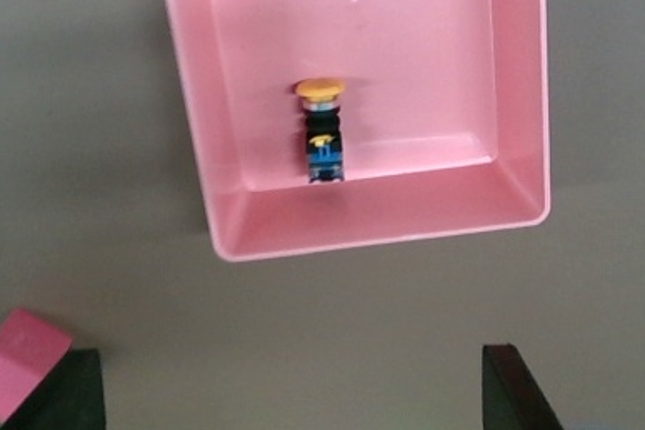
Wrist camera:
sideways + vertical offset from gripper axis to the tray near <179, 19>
Left 8.8 centimetres, up 9.6 centimetres.
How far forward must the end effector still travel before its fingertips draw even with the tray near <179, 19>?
Around 26.7 centimetres.
